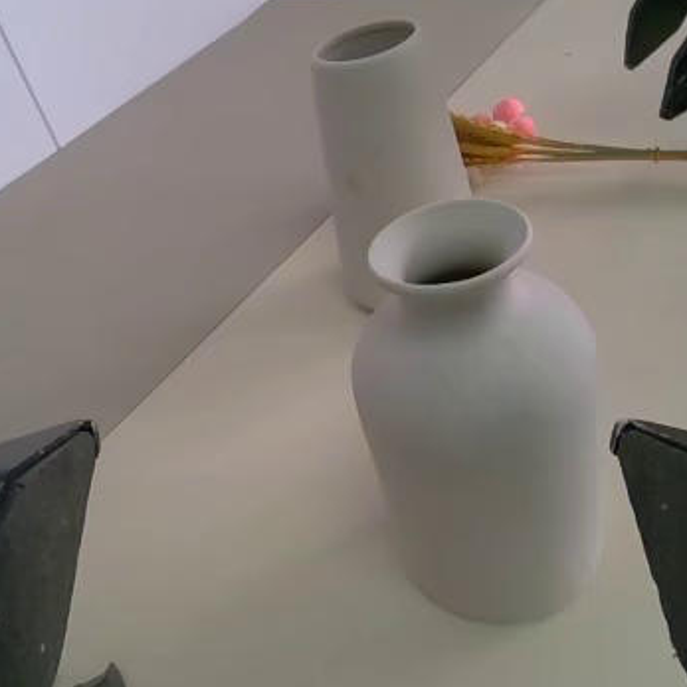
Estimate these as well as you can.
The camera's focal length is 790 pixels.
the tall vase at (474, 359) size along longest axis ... 147 millimetres
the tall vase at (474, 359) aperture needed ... 71 millimetres
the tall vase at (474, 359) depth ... 220 millimetres
